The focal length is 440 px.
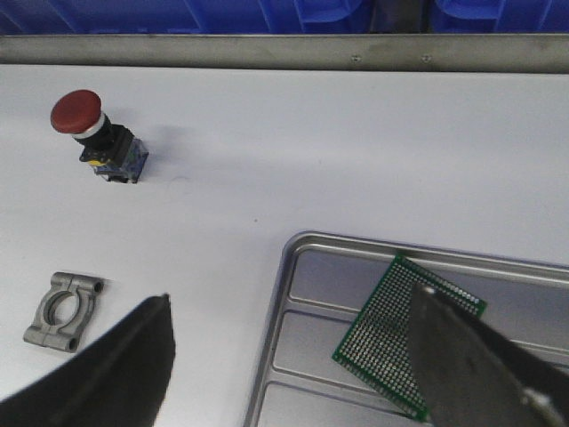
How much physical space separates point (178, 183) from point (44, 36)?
0.739ft

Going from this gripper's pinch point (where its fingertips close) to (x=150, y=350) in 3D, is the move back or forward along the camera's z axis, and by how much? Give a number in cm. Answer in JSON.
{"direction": "back", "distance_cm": 1.8}

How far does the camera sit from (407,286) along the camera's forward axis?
0.909ft

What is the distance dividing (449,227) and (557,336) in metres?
0.086

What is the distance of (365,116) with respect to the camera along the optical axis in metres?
0.353

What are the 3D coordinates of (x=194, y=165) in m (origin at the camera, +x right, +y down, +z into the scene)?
(-0.073, -0.031, 0.364)

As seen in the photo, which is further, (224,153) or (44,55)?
(44,55)

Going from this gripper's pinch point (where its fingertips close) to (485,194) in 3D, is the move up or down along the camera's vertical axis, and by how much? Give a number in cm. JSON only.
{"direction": "up", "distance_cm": 3.8}

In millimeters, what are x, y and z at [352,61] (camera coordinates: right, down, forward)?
(60, -121, 375)

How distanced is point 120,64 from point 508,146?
366 mm

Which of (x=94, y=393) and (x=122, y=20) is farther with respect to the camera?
(x=122, y=20)

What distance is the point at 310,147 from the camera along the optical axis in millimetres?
350

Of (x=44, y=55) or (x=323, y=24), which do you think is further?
(x=44, y=55)

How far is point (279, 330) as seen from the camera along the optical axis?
280 millimetres

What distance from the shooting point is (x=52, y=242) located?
0.354 meters

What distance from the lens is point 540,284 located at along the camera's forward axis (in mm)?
262

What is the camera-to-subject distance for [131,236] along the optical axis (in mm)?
342

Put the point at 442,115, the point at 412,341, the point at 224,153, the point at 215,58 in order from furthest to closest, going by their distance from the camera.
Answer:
the point at 215,58 → the point at 224,153 → the point at 442,115 → the point at 412,341

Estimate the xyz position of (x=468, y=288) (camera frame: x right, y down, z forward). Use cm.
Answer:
(11.4, 5.2, 26.9)

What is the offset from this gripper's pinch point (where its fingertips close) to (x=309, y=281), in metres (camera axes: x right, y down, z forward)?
(0.016, 0.020, 0.175)

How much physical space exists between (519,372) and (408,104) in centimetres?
30.2

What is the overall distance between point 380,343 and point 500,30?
0.800 feet

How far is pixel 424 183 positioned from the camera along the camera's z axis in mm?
313

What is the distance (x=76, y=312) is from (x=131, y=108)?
19.7 cm

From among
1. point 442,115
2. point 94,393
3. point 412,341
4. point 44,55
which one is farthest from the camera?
point 44,55

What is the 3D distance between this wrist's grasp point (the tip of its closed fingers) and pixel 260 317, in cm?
18.0

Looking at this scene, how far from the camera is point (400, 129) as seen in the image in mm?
340
